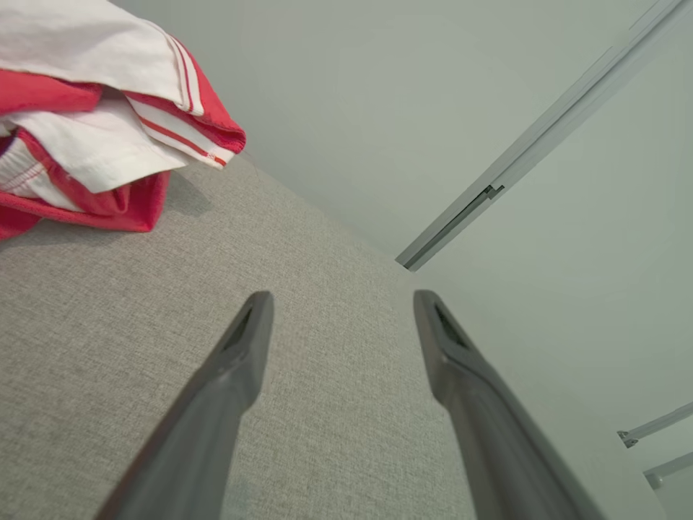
* **closer to viewer pixel (156, 500) vs pixel (535, 404):** Pixel (156, 500)
* **closer to viewer pixel (307, 217) vs pixel (670, 286):** Pixel (307, 217)
* **closer to viewer pixel (45, 63) vs pixel (679, 450):** Pixel (45, 63)
